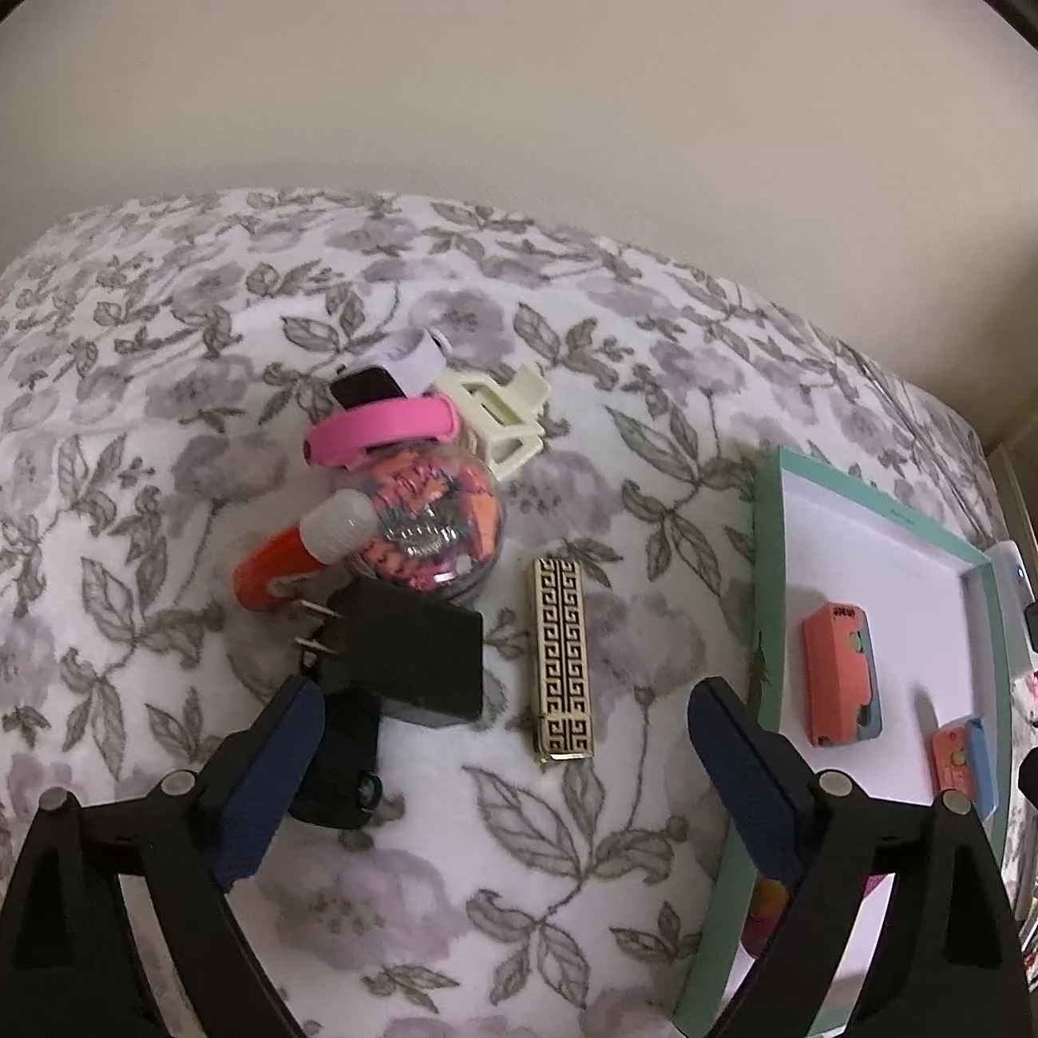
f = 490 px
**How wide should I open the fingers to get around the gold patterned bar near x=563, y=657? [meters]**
roughly 0.021 m

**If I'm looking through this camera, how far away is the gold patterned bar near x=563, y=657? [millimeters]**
roughly 179 mm

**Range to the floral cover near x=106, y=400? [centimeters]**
roughly 22.3 cm

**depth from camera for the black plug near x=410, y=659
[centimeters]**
roughly 14.6 cm

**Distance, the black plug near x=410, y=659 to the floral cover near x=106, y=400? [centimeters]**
roughly 26.6 cm

